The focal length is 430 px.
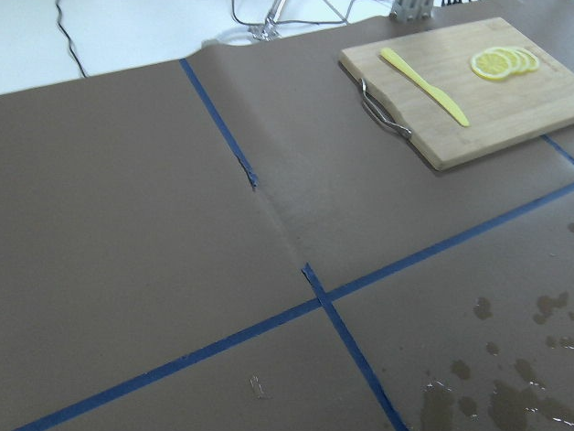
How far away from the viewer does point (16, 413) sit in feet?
1.056

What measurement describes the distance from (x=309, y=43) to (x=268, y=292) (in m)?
0.421

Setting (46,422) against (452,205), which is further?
(452,205)

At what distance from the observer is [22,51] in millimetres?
740

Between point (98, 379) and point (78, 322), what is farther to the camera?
point (78, 322)

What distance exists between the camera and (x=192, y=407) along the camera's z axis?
1.102 feet

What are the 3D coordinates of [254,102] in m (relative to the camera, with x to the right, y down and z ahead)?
(-0.042, -0.147, 0.559)

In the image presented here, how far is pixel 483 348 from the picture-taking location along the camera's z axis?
38.8cm

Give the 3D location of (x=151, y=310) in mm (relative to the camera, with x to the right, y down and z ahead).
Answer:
(-121, 85, 380)

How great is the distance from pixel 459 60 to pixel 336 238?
37.9 cm

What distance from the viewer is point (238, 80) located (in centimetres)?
58.3

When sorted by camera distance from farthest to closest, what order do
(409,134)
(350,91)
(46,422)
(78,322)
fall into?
(350,91)
(409,134)
(78,322)
(46,422)

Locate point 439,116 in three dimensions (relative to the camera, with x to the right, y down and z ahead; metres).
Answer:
(0.198, -0.128, 0.552)

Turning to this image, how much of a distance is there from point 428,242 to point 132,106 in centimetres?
38.8

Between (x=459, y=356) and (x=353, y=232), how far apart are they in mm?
155

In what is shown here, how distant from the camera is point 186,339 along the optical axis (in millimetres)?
368

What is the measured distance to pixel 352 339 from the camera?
0.382m

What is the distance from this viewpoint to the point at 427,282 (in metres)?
0.424

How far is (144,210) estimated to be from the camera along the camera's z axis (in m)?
0.443

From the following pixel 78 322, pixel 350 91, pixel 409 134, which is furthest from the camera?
pixel 350 91

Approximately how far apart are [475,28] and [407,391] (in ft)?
1.982

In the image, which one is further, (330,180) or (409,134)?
(409,134)

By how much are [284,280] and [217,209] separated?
0.109 metres
